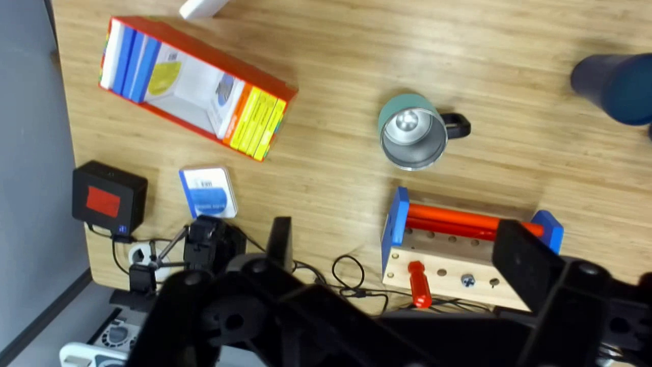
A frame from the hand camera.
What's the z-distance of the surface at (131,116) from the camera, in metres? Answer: It's roughly 0.670 metres from the lens.
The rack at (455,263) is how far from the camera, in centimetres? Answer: That's 56.9 centimetres.
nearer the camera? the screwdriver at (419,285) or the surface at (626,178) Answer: The screwdriver at (419,285) is closest.
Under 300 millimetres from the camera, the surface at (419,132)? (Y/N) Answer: N
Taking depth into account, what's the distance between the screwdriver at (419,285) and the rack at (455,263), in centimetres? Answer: Around 8.3 centimetres, point to point.
